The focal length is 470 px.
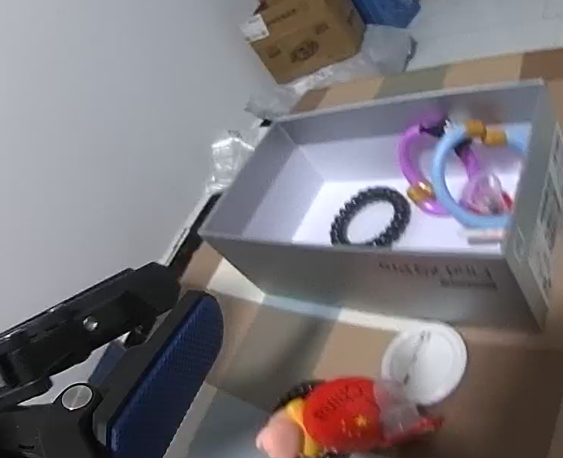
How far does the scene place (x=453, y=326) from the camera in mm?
205

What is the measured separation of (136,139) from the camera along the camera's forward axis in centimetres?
108.5

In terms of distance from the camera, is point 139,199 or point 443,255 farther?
point 139,199

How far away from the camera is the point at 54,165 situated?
37.60 inches

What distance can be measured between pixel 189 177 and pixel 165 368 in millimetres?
1142

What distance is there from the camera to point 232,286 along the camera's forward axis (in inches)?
12.94

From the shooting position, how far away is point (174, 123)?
115.1 centimetres

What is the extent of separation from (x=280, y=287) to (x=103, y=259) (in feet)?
2.915

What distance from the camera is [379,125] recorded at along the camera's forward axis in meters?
0.259

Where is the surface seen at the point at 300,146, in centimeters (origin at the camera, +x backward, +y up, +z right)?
(-31.5, 5.6, 1.2)

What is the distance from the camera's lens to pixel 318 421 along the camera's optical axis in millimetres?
197

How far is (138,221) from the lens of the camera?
3.645 feet

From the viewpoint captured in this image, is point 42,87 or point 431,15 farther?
point 431,15

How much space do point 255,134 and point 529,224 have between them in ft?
3.551

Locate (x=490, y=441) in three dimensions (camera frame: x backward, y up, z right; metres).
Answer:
(-0.160, -0.089, 0.077)

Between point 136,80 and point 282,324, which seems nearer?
point 282,324

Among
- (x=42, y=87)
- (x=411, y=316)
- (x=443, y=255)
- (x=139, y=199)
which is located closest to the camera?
(x=443, y=255)

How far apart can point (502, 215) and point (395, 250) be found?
3.00 inches

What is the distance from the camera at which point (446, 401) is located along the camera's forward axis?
0.603 feet

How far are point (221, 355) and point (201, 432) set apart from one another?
5.3 centimetres

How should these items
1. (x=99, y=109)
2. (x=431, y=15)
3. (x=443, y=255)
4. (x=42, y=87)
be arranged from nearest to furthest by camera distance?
(x=443, y=255) < (x=42, y=87) < (x=99, y=109) < (x=431, y=15)

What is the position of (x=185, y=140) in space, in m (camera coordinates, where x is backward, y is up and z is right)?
(-1.179, 0.216, -0.254)

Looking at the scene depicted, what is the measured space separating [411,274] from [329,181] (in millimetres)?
164
